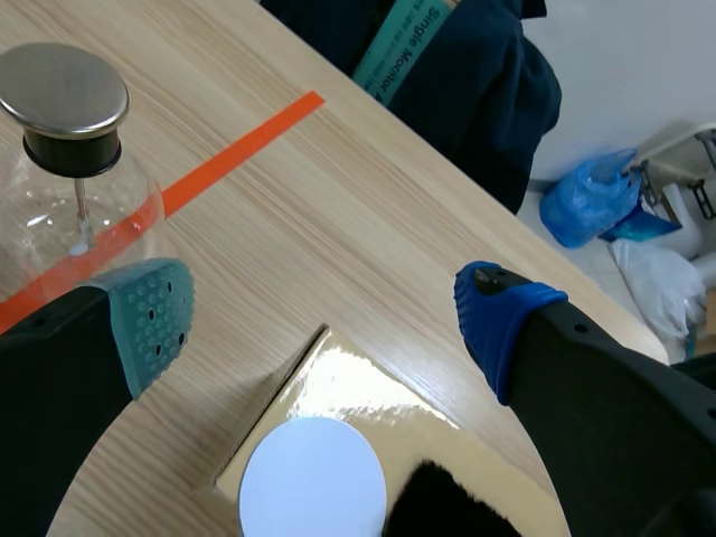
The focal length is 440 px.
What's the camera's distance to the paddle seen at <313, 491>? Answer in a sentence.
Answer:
I'd say 19.6 cm.
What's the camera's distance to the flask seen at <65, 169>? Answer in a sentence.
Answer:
I'd say 20.0 cm.
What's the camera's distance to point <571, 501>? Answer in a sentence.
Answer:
I'd say 8.6 cm.
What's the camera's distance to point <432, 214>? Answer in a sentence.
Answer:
I'd say 47.4 cm.
